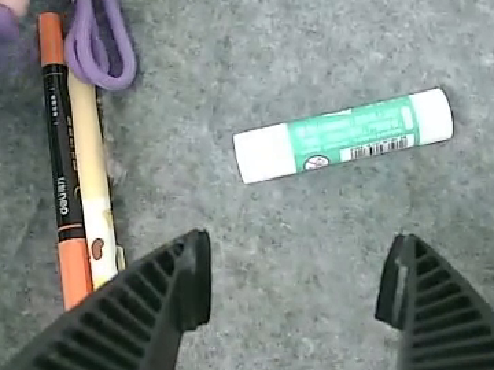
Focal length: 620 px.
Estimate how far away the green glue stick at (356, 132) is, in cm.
23.6
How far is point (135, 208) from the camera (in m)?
0.253
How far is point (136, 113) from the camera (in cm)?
26.4
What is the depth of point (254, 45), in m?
0.268
